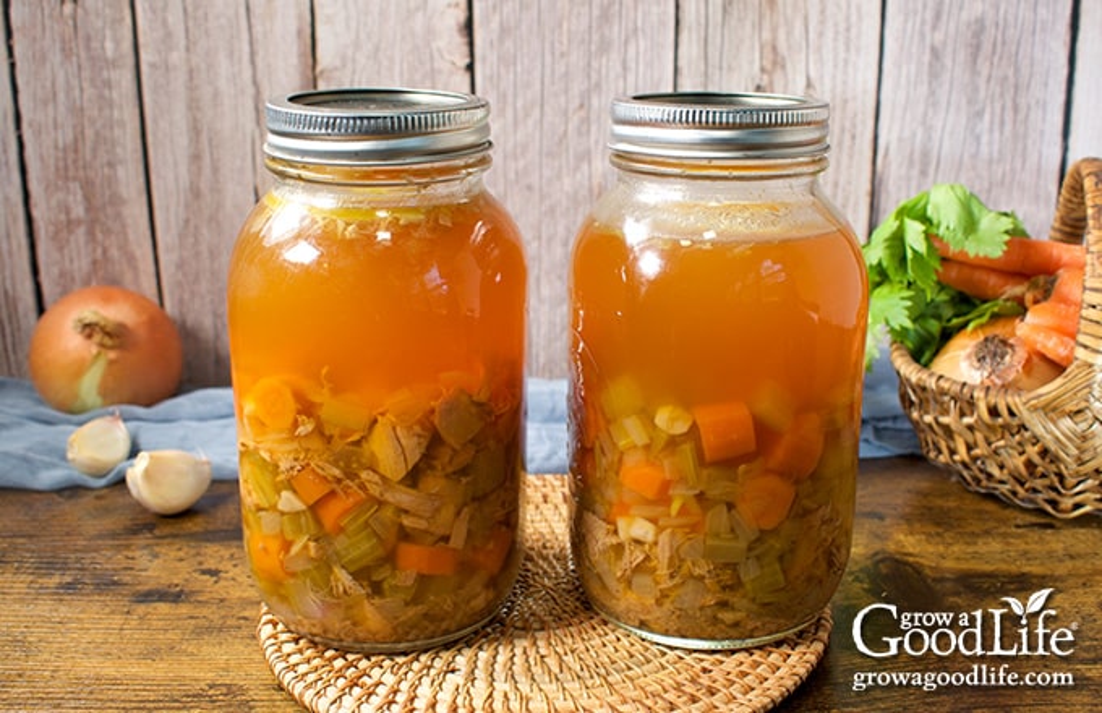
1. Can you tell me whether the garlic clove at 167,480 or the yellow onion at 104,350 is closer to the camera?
garlic clove
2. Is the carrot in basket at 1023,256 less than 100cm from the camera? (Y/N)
Y
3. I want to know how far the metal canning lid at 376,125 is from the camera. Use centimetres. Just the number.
54.8
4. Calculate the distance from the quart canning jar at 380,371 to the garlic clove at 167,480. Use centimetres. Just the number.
18.5
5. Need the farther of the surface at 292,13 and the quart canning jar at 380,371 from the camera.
surface at 292,13
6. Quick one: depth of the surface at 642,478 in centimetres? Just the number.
58.3
